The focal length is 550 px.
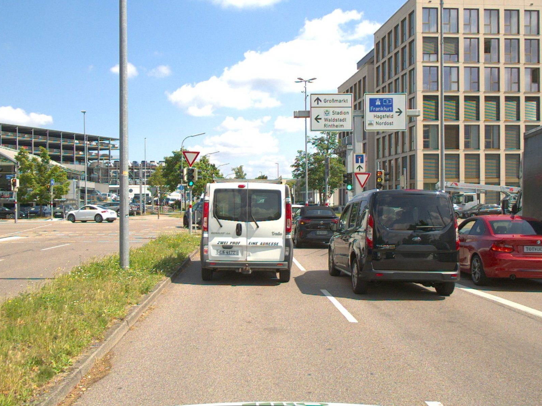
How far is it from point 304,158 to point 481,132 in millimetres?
22837

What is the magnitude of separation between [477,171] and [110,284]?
68656 millimetres

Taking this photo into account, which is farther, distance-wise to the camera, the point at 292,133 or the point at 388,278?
the point at 292,133

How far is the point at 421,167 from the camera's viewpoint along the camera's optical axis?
69.3m

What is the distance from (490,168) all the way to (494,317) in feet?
221

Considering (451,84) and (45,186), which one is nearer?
(45,186)

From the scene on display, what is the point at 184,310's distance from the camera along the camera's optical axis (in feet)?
26.6

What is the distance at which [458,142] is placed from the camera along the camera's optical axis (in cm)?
6991

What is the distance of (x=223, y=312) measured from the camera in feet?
26.5

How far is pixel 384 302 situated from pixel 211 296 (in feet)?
9.52

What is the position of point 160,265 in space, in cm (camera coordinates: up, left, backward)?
(-126, 234, -1148)

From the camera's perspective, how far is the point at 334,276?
12326mm

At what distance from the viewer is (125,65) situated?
10798 mm

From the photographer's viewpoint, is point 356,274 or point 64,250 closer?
point 356,274

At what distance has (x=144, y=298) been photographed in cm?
780

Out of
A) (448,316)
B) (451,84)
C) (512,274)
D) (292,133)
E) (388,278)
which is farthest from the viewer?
(451,84)

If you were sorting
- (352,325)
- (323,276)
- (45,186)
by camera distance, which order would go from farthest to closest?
(45,186)
(323,276)
(352,325)

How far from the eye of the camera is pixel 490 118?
232 feet

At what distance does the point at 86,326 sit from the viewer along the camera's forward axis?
6.08m

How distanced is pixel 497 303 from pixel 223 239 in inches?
194

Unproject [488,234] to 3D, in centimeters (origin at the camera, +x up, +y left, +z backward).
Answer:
(-63, -452, -1149)

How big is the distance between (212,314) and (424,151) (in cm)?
6524

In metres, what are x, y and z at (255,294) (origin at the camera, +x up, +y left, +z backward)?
(-1.54, 0.27, -9.61)
